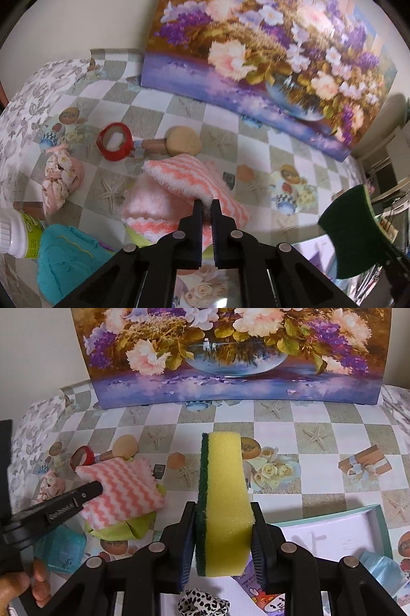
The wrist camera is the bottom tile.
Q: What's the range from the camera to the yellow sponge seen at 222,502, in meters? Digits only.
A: 0.103
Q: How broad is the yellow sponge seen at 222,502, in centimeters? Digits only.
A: 2.7
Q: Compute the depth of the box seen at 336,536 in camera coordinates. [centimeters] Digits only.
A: 22.5
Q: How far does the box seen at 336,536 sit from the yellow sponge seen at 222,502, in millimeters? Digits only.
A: 209
